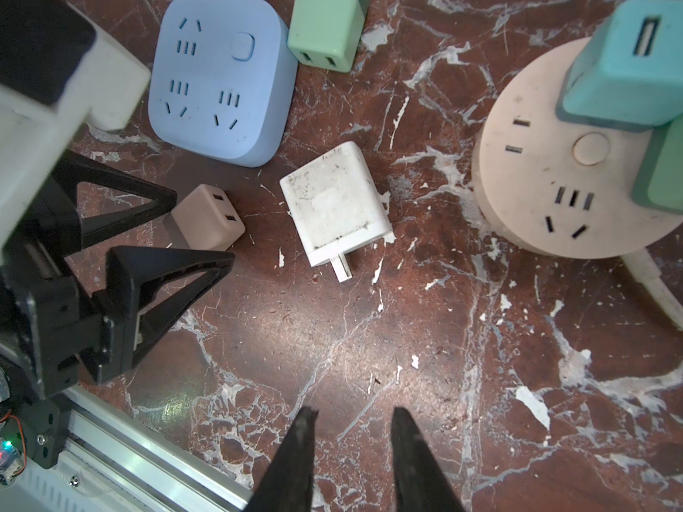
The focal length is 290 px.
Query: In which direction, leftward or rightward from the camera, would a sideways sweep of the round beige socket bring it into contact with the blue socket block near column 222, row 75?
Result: Leftward.
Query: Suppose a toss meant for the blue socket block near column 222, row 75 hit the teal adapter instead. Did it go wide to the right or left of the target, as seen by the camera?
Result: Right.
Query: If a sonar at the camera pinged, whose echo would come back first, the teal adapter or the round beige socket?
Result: The teal adapter.
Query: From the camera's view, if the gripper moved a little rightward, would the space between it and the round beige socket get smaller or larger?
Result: Smaller.
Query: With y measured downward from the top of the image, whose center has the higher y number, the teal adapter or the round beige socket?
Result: The round beige socket.
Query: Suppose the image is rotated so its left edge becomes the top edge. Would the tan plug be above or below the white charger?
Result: Above.
